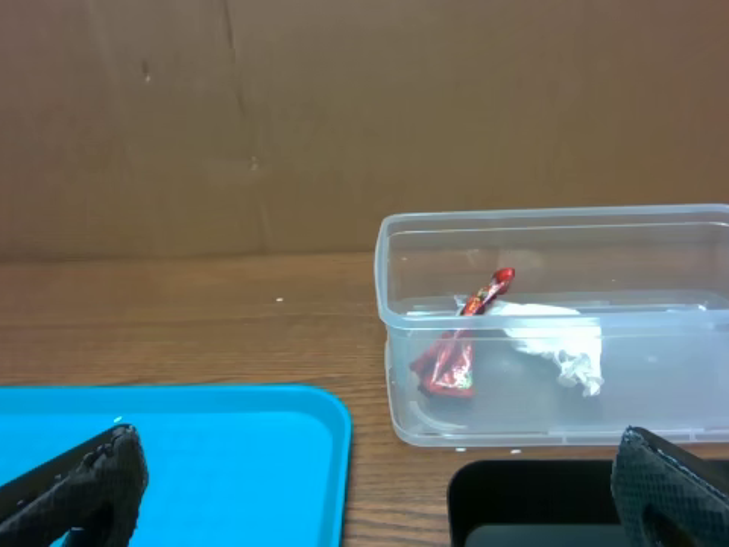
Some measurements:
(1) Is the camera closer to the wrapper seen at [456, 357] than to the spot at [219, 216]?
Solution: Yep
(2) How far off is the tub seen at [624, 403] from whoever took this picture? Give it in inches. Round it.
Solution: 12 inches
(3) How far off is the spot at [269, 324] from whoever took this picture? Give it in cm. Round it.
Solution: 50 centimeters
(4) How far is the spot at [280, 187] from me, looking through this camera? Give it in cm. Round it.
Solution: 61 centimeters
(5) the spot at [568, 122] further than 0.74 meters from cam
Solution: Nope
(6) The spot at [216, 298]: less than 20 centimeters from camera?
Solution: Nope
